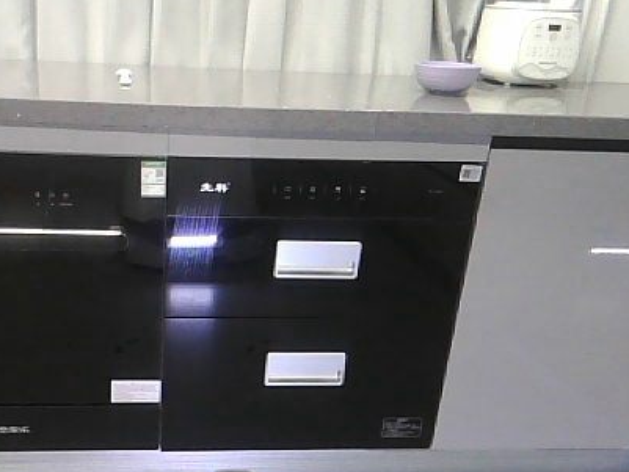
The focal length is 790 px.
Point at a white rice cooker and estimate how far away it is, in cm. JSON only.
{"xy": [530, 35], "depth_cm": 175.2}
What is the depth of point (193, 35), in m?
1.910
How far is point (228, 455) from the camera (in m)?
1.679
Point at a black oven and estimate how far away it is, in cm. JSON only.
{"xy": [0, 301], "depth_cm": 146.9}
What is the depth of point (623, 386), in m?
1.677
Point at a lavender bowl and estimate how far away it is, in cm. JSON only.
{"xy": [449, 76], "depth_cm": 156.5}
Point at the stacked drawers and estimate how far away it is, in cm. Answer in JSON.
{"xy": [312, 317], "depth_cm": 155.1}
